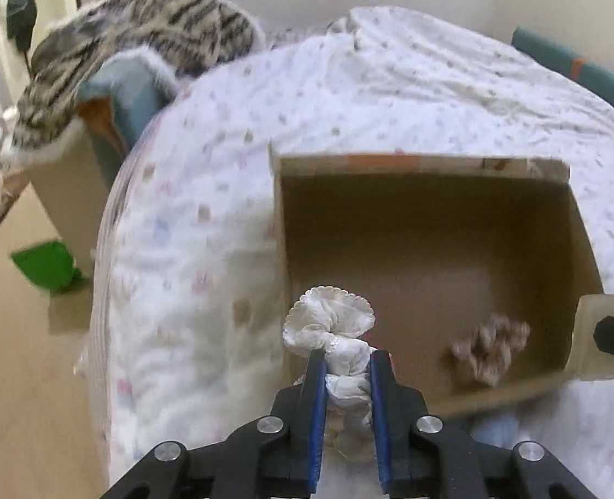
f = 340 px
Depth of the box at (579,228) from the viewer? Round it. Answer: It's about 9 in away.
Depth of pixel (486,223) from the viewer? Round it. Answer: It's about 13 in away.
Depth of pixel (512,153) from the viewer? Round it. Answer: It's about 22 in away.
